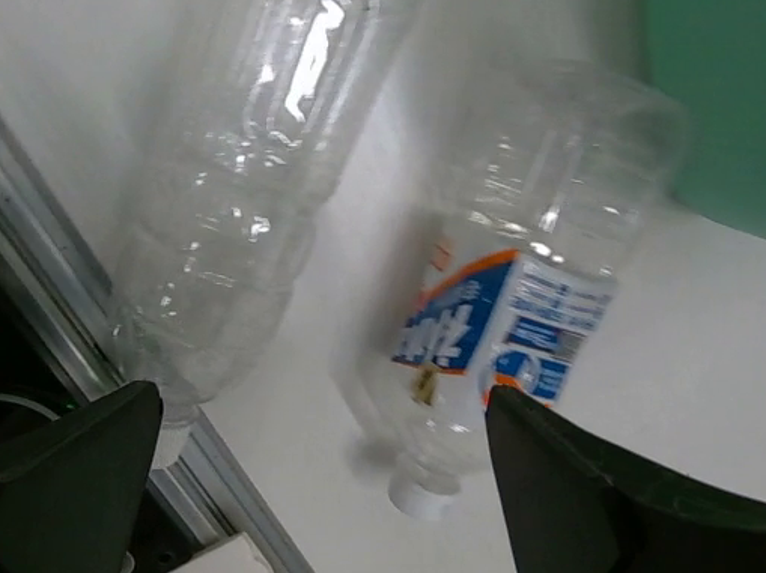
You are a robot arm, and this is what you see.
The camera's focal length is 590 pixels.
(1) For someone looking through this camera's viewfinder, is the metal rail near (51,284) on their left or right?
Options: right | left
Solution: left
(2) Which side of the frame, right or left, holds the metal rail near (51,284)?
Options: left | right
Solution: left
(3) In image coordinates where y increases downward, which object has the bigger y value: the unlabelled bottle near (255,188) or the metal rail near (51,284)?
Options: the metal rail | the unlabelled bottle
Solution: the metal rail
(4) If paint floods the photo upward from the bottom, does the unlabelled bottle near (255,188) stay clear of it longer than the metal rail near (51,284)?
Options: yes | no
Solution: yes
